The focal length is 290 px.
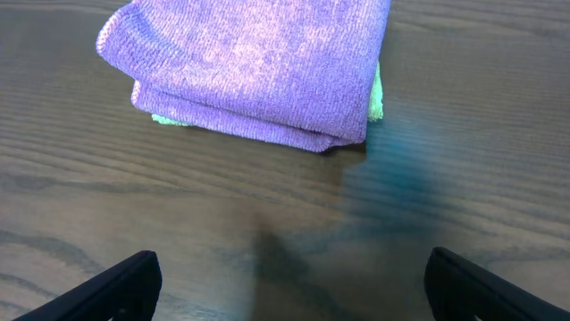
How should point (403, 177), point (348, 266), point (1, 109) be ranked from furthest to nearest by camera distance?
point (1, 109)
point (403, 177)
point (348, 266)

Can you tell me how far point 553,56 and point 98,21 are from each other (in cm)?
43.0

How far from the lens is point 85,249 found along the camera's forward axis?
0.629ft

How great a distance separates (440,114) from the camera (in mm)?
214

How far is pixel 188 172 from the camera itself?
0.695 ft

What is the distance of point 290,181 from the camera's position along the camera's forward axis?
0.20 meters

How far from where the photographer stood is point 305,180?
0.20 meters

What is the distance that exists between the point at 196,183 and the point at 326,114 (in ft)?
0.36

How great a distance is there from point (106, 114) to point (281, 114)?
176mm

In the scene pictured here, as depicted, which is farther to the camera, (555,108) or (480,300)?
(555,108)

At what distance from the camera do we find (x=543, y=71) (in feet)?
0.73

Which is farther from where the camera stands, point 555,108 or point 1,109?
point 1,109

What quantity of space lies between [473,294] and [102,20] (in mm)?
390

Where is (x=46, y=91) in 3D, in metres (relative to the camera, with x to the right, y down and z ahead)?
(-0.221, -0.064, 0.267)

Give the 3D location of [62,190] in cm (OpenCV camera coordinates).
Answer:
(-16.6, 2.2, 21.5)

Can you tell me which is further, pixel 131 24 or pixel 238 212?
pixel 238 212

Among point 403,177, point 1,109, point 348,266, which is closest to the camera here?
point 348,266

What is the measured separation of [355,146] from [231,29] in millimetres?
112

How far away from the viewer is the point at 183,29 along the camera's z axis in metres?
0.17

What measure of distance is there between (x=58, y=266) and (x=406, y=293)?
0.22m

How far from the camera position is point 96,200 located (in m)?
0.21

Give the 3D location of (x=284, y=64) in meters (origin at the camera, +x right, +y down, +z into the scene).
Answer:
(0.000, -0.050, 0.153)

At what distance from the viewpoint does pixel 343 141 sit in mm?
177
